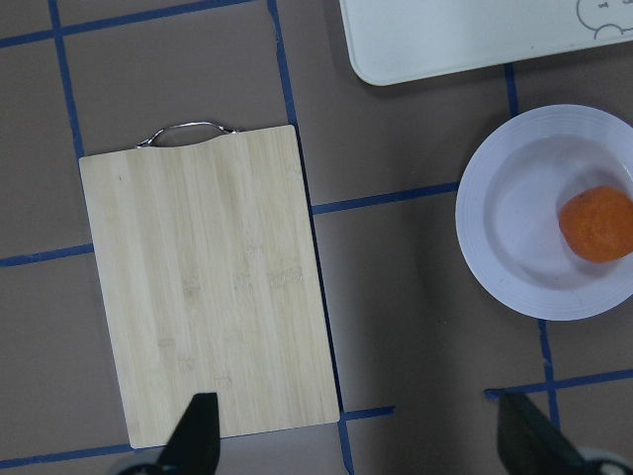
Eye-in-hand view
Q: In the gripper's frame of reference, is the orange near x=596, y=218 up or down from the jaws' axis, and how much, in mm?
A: up by 45 mm
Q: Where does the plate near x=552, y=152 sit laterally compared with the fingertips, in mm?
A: right by 232 mm
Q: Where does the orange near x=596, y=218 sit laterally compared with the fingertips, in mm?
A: right by 256 mm
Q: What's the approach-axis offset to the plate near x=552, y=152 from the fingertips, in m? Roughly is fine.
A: 0.34 m
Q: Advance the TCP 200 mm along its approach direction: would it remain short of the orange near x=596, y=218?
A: yes
